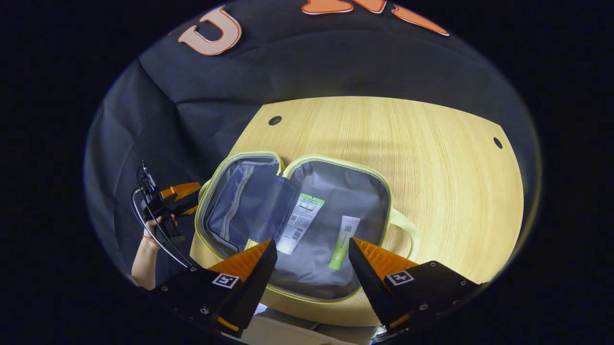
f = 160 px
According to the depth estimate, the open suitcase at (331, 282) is 9 inches from the camera.
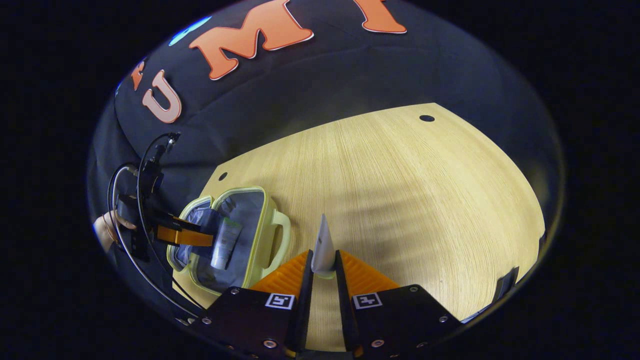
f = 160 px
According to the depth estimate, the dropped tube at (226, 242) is 13 inches from the camera.
